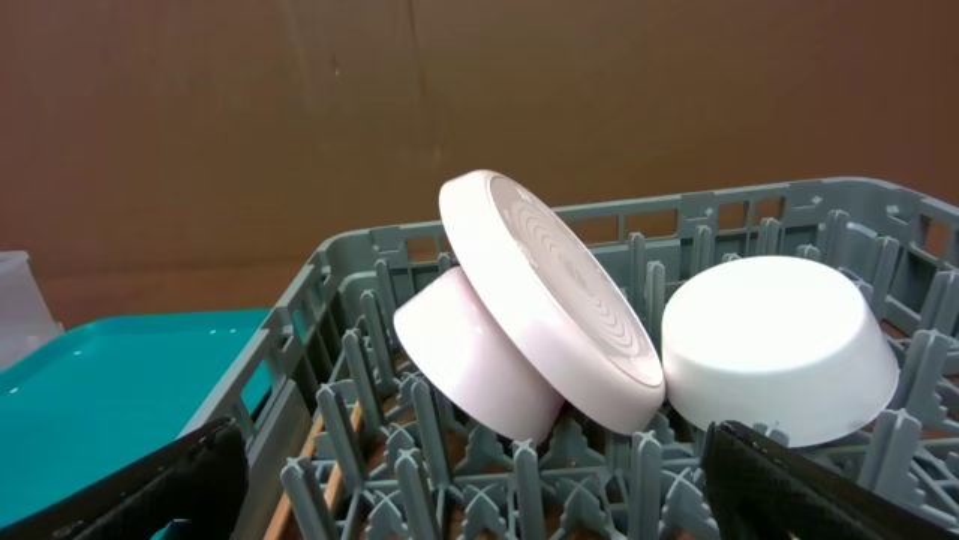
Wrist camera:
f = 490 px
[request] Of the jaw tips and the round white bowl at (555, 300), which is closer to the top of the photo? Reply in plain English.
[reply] The round white bowl at (555, 300) is closer to the top edge than the jaw tips.
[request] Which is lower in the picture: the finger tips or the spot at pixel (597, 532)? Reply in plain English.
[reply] The spot at pixel (597, 532) is lower in the picture.
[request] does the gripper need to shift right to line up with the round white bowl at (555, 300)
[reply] yes
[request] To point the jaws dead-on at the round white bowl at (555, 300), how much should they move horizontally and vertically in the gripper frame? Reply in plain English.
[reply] The alignment correction needed for the round white bowl at (555, 300) in gripper coordinates is 3.5 centimetres to the right and 3.4 centimetres down.
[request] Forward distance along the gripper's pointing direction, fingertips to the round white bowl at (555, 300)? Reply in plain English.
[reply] Along the gripper's pointing direction, the round white bowl at (555, 300) lies ahead of the fingertips by 12.4 centimetres.
